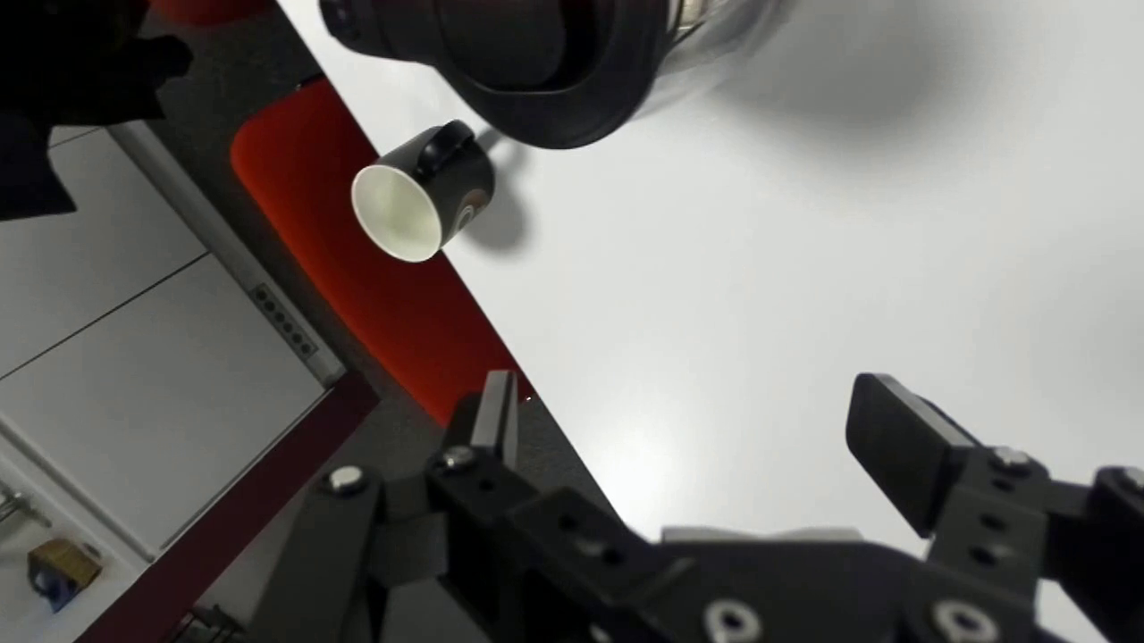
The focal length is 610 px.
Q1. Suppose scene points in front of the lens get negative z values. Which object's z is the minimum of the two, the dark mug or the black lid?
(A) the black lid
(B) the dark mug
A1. B

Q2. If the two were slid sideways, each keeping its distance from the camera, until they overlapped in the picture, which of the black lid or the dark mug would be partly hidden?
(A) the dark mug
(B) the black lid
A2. A

